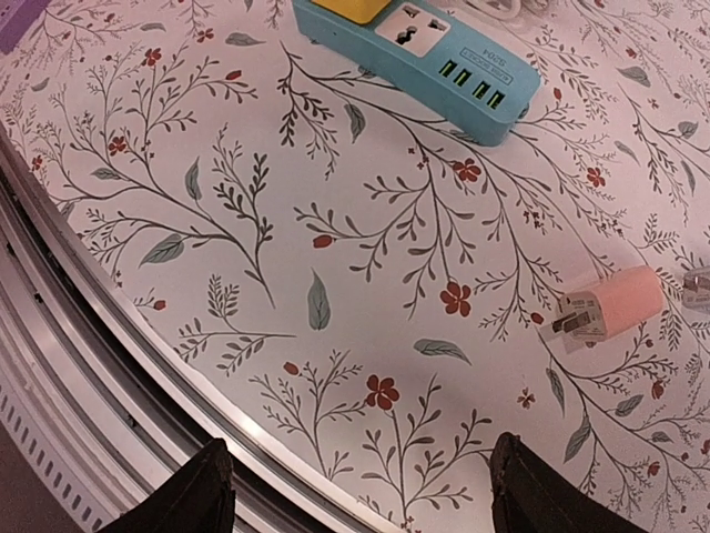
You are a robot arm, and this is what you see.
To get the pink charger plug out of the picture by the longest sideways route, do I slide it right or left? left
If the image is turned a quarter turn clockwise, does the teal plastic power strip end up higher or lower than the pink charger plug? higher
